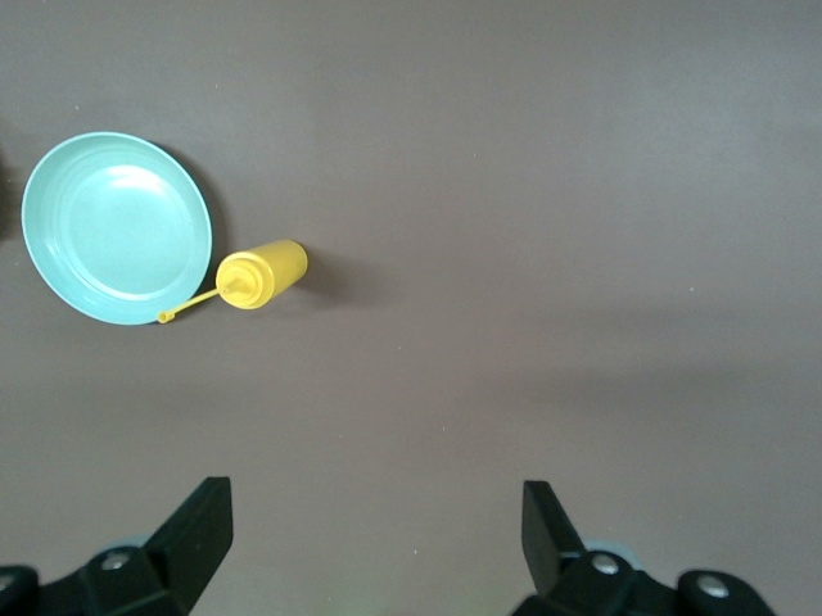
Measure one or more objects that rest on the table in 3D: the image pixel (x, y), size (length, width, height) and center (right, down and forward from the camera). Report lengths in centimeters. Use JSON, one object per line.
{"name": "yellow squeeze bottle", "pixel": [247, 279], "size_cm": [9.8, 4.5, 15.8], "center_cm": [-14.9, -3.4, 46.5]}
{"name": "turquoise plate", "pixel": [112, 222], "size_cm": [19.1, 19.1, 2.3], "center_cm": [-30.9, -8.3, 52.8]}

